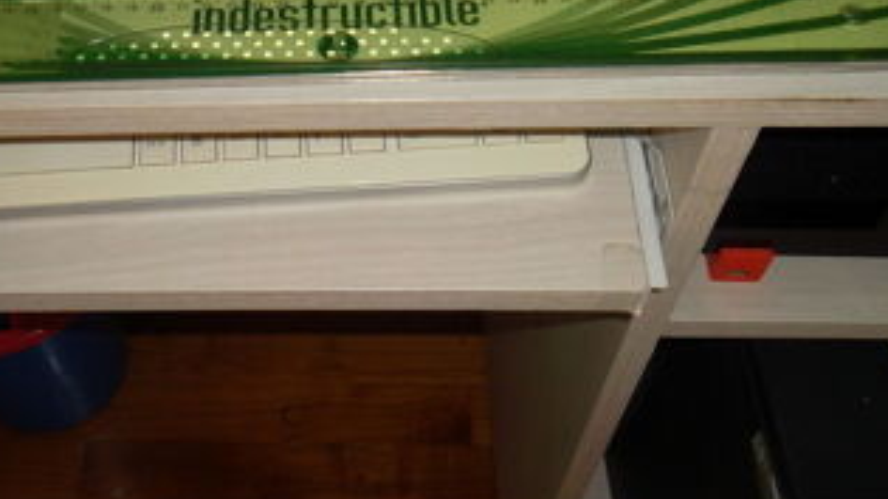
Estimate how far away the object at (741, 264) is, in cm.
52.4
